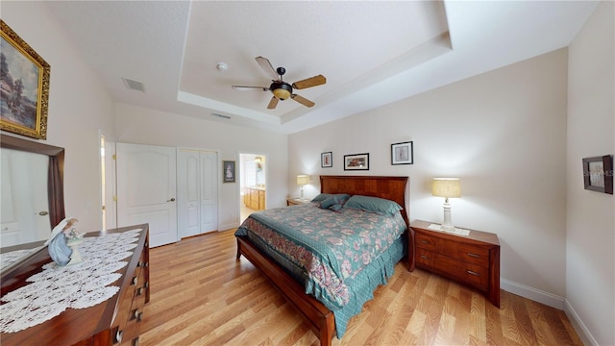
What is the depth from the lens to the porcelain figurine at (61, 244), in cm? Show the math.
Edges: (64, 218), (64, 266)
Physical span across the view ≈ 27.7 cm
Span in pixels = 266 - 218 = 48 px
Focal length ≈ 180 px
Depth = focal length × physical span / span in pixels = 180 × 27.7 / 48 = 103.9 cm
